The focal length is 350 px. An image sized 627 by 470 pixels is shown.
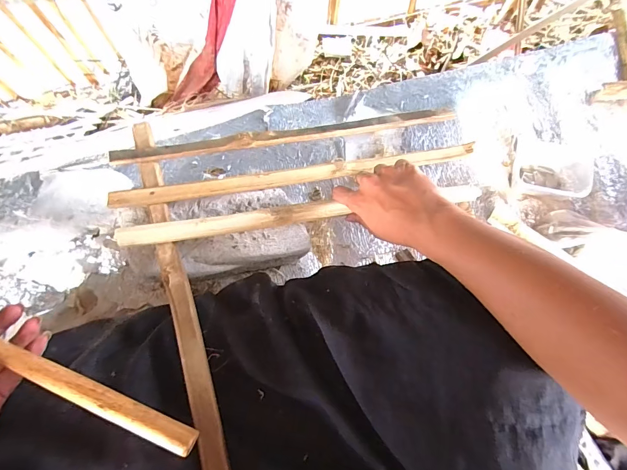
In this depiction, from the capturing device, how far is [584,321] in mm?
231

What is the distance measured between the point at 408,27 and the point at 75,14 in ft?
3.53

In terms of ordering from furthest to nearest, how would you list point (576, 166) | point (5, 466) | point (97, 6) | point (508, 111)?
1. point (97, 6)
2. point (508, 111)
3. point (576, 166)
4. point (5, 466)

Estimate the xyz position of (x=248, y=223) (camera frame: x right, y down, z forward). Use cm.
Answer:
(-8.0, -1.4, 43.0)

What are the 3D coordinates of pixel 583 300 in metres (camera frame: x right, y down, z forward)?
(0.182, 0.044, 0.236)

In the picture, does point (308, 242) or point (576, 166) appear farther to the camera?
point (576, 166)

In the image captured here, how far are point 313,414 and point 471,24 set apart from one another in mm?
1403

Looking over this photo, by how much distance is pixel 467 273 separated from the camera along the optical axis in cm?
30.5

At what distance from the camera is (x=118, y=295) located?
1.671ft

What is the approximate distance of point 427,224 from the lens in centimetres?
34.0

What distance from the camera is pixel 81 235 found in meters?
0.51

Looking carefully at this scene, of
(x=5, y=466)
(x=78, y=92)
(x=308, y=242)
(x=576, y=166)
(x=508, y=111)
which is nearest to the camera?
(x=5, y=466)

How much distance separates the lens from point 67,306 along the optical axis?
0.50m

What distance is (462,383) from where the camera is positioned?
0.28 metres

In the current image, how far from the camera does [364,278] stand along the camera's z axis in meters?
0.37

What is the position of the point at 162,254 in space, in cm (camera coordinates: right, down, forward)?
(-17.6, 2.3, 40.7)

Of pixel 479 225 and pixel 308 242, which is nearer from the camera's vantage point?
pixel 479 225

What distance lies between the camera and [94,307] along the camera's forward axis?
0.51m

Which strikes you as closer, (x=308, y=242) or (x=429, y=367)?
(x=429, y=367)

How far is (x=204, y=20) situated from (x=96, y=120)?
1.876ft

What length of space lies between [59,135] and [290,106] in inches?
40.17

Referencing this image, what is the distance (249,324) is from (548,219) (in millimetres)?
479

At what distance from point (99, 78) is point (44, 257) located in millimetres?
1100
